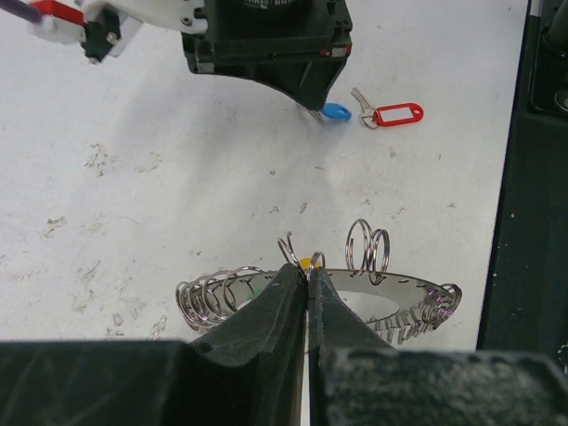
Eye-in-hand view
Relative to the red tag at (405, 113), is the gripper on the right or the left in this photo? left
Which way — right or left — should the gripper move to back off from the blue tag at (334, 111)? left
